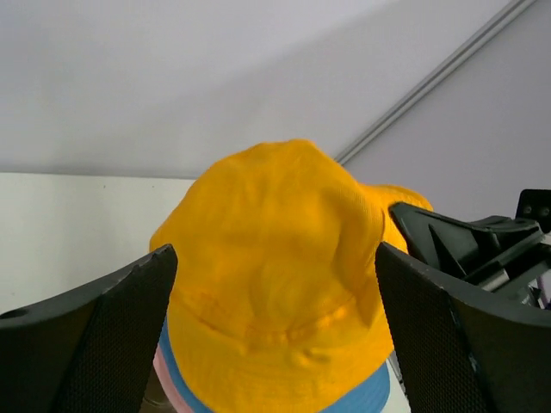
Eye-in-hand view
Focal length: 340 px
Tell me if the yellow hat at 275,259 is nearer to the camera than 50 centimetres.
Yes
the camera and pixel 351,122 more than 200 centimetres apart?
No
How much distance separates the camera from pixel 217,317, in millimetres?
232 millimetres
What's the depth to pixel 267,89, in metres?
0.661 metres
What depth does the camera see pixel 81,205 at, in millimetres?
641 millimetres
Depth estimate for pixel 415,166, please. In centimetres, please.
90.4 centimetres
